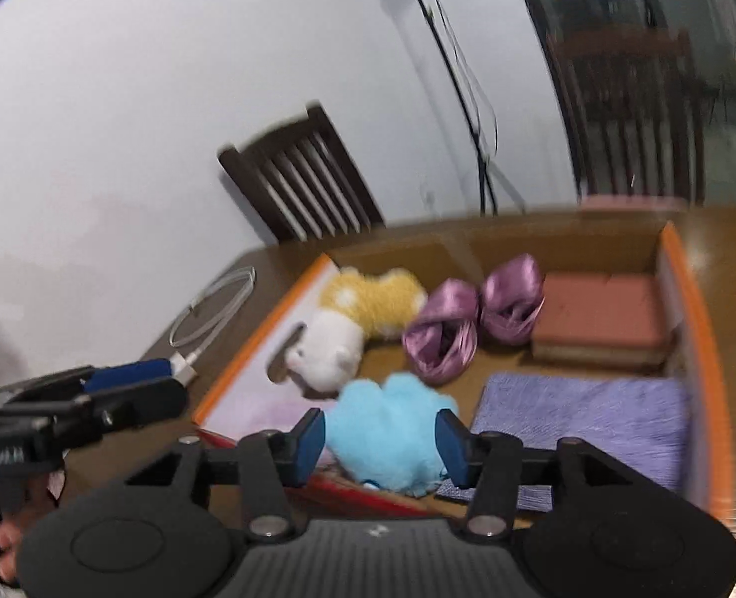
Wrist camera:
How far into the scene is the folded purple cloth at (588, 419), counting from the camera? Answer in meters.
0.166

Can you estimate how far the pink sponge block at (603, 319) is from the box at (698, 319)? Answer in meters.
0.080

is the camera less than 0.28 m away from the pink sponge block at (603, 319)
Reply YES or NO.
YES

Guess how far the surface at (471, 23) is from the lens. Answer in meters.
1.241

